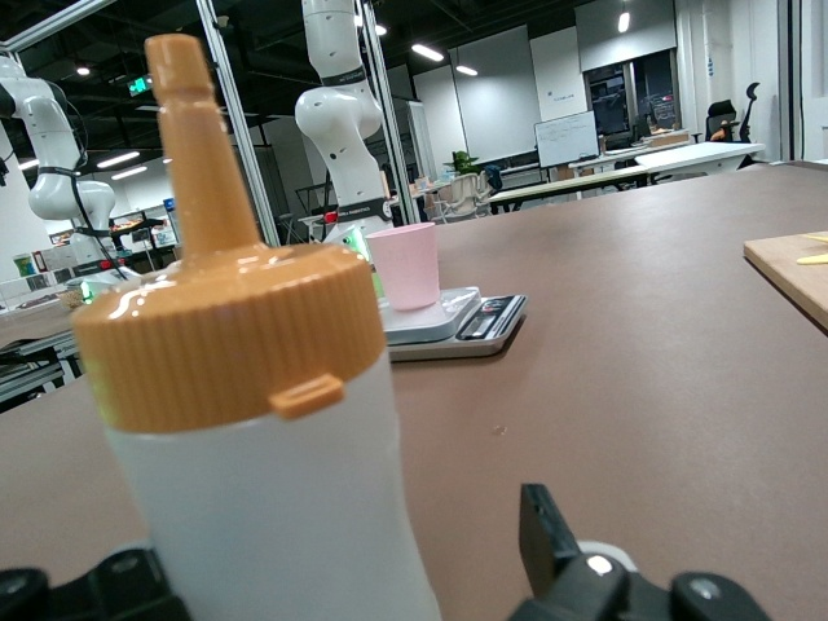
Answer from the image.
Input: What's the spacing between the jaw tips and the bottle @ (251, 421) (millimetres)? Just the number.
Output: 95
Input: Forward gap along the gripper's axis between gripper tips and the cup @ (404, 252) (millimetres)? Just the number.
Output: 359
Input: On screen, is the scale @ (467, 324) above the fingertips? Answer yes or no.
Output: Yes.
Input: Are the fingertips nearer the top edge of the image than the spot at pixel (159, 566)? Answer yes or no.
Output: Yes.
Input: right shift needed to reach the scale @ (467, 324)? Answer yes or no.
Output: Yes.
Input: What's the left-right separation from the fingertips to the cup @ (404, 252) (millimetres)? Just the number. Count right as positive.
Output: +1
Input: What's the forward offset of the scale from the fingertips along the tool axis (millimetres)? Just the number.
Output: 343
